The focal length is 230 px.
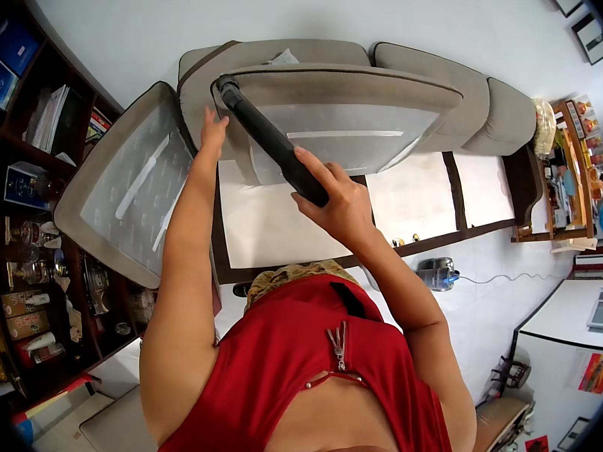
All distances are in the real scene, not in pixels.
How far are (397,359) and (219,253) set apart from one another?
1.026 m

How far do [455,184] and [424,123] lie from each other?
0.964m

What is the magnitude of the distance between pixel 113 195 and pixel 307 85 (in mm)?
797

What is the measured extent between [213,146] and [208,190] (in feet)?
0.342

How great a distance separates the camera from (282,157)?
0.295 meters

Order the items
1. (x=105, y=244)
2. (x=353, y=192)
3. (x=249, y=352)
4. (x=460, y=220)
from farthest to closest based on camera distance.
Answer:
(x=460, y=220) → (x=105, y=244) → (x=353, y=192) → (x=249, y=352)

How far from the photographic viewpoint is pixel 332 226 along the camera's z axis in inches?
12.61

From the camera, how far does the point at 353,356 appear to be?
25.8 centimetres

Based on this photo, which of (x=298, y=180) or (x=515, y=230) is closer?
(x=298, y=180)

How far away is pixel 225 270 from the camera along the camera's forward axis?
44.31 inches

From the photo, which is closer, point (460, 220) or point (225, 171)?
point (225, 171)

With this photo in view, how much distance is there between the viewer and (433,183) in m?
1.346

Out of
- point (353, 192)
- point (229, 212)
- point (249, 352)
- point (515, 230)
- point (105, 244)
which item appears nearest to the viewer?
point (249, 352)

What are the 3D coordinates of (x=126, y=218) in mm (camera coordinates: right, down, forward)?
(-730, -21, 763)

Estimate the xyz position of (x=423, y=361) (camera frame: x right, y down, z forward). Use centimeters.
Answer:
(18.5, 21.0, 27.4)

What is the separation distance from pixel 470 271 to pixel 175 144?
2.336 metres

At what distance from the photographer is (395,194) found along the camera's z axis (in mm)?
1329

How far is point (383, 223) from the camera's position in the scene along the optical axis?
4.192 ft

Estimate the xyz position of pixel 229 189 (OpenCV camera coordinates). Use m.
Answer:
(-0.378, -0.191, 1.171)

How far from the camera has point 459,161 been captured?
1.365m

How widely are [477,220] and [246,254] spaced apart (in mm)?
1580

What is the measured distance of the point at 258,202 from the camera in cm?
118.4
